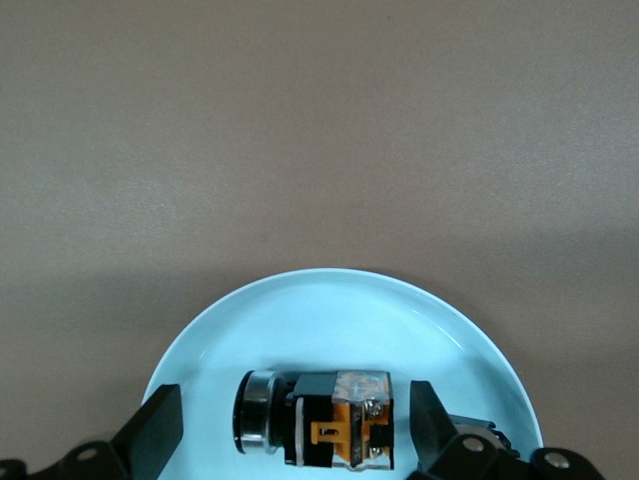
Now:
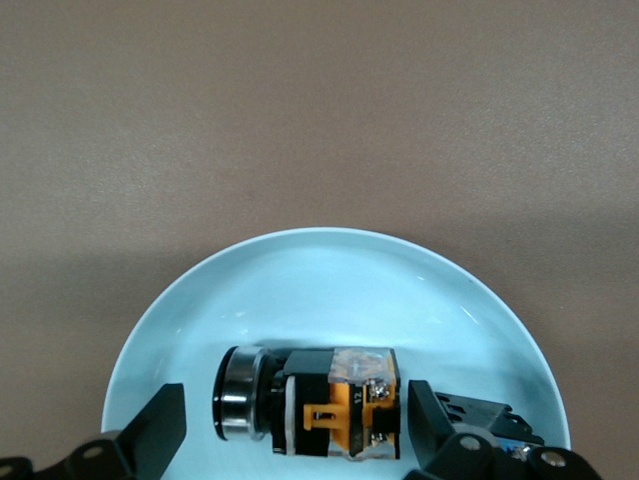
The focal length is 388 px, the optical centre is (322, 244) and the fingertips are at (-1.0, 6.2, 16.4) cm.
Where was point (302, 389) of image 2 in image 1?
[309, 408]
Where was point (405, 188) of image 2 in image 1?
[399, 231]
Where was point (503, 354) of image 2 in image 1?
[486, 377]
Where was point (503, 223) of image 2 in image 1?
[484, 261]
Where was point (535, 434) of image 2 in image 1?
[515, 448]
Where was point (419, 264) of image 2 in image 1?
[412, 298]
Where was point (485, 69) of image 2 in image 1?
[465, 129]
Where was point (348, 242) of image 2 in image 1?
[350, 280]
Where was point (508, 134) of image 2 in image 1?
[487, 184]
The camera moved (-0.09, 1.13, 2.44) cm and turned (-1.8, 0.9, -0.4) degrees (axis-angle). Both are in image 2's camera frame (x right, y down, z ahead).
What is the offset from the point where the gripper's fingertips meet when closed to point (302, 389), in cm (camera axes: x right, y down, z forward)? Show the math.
Same point in image 1: (309, 408)
Lens distortion: small
With the camera's turn undone = (309, 408) rotated by (1.8, -0.9, 0.4) degrees = (302, 394)
Shift in y = 394 − 389 = 5 px, too small to triangulate
Depth ≈ 13.5 cm
Right of the camera = (x − centre x) × depth / focal length = (302 − 322) × 13.5 / 388 = -0.7 cm
Down from the camera = (y − centre y) × depth / focal length = (389 − 244) × 13.5 / 388 = 5.0 cm
From the fingertips = (right, down, depth) − fingertips = (-0.7, 5.0, 13.5) − (-1.0, 6.2, 16.4) = (0.3, -1.2, -2.9) cm
Between the fingers? maybe
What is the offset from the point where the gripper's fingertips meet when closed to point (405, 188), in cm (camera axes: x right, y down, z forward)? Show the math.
Same point in image 1: (399, 231)
Lens distortion: small
With the camera's turn undone = (399, 231) rotated by (1.8, -0.9, 0.4) degrees = (393, 219)
Shift in y = 219 − 188 = 31 px
Pixels from centre = 219 − 244 = -25 px
Depth = (focal length × move down − pixels from centre × move ahead) / shift = (388 × 1.13 − (-25) × 2.44) / 31 = (438.44 − (-61)) / 31 = 499.44 / 31 = 16.1 cm
Right of the camera = (x − centre x) × depth / focal length = (405 − 322) × 16.1 / 388 = 3.4 cm
Down from the camera = (y − centre y) × depth / focal length = (188 − 244) × 16.1 / 388 = -2.3 cm
From the fingertips = (right, down, depth) − fingertips = (3.4, -2.3, 16.1) − (-1.0, 6.2, 16.4) = (4.4, -8.5, -0.3) cm
Between the fingers? no
